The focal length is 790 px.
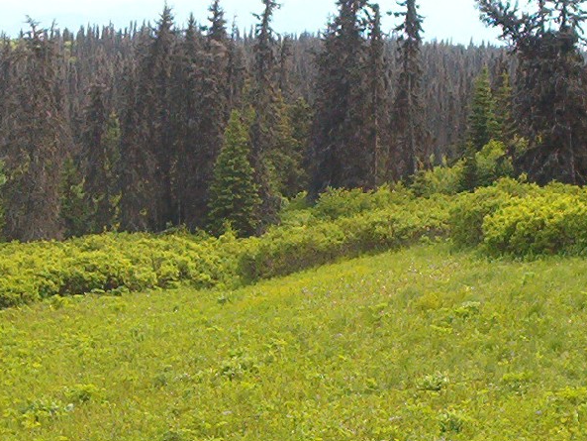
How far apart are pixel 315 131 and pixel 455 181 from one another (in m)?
19.1

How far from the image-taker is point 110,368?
48.9ft

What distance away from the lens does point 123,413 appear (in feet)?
38.8

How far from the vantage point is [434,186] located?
4215cm

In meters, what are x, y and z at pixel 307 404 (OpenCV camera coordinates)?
(0.19, 2.54, 10.97)

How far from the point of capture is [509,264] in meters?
18.0

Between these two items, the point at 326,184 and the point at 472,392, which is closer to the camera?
the point at 472,392

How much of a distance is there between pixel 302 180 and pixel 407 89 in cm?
2241

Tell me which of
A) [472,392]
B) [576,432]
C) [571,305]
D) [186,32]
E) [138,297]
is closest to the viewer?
[576,432]

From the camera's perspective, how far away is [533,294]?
566 inches

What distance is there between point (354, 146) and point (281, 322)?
3361 cm

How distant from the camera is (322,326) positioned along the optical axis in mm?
15097

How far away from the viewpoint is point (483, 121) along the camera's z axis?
56666 millimetres

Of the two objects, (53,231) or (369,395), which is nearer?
(369,395)

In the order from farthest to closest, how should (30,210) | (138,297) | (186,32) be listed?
(186,32) > (30,210) > (138,297)

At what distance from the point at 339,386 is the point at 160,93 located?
40.0m

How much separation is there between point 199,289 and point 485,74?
145 ft

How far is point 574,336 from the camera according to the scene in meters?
12.0

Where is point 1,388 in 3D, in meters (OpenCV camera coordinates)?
(-5.25, 3.02, 14.18)

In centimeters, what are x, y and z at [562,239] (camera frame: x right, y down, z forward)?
(621, 43, 1828)

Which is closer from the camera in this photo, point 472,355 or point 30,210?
point 472,355

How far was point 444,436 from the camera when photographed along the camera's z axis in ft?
30.4

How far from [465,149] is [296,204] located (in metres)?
13.9
